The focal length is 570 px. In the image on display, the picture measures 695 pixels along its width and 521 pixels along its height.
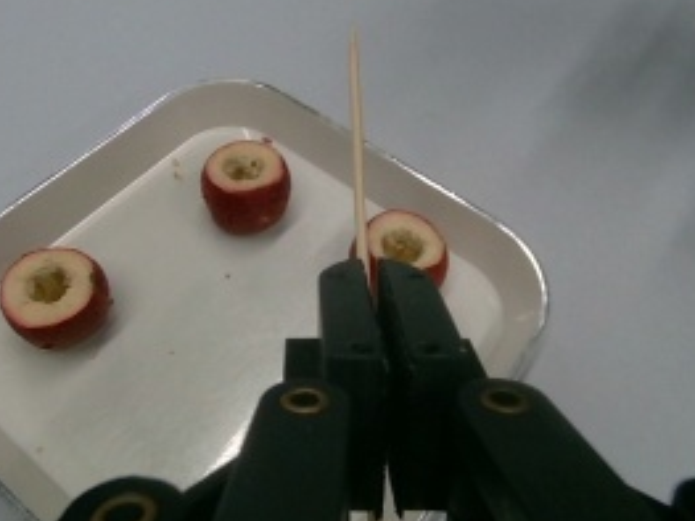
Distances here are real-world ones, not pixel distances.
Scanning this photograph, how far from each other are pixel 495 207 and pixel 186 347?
12.4cm

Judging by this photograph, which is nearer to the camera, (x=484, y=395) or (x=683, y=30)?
(x=484, y=395)

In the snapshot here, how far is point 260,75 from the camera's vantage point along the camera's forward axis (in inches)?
9.66

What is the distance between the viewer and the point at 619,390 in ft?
0.598

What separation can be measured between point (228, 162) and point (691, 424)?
0.544 ft

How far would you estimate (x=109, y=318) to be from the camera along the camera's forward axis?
170 millimetres

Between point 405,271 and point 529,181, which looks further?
point 529,181

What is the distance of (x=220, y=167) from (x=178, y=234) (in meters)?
0.027

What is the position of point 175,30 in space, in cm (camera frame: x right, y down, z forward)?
(-7.8, -10.4, 25.6)

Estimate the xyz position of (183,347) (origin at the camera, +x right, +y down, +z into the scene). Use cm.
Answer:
(-4.9, 2.6, 16.8)

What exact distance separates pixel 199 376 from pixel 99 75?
14.4 cm

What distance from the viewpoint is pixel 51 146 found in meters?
0.209

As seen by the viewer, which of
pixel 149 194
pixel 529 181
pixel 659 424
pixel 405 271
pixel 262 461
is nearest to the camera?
pixel 262 461

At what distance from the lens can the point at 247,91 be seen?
0.213 m

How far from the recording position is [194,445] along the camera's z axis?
0.153 metres

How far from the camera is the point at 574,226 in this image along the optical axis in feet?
0.716

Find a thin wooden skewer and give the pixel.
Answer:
(358,144)

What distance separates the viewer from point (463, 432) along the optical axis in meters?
0.069
